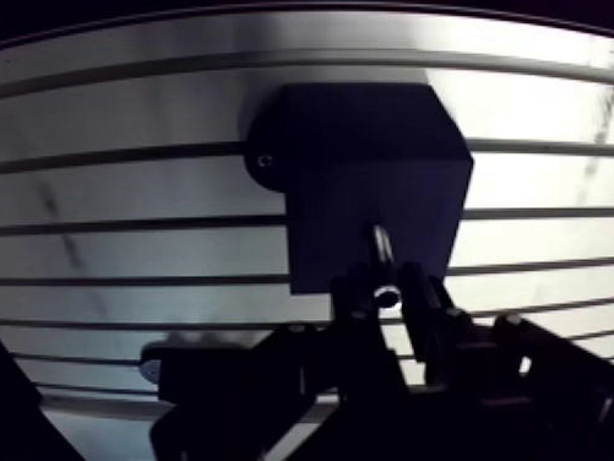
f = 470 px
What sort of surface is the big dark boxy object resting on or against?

The dark boxy object is against a pale, grooved surface with dark parallel lines.

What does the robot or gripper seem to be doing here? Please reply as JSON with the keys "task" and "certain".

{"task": "positioning the gripper at or near a dark boxy object", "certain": false}

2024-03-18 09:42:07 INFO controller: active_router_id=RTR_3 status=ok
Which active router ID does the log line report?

The log line reports the active router ID as RTR_3.

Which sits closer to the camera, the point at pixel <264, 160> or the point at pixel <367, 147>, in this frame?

point at pixel <367, 147>

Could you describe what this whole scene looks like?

A dark, boxy object with a rounded part on one side sits against a pale, metallic-looking surface crossed by dark parallel lines. Dark gripper parts reach in from the bottom of the view, with a shiny rod-like piece near the middle. The lighting is uneven, brighter on the right and dimmer on the left.

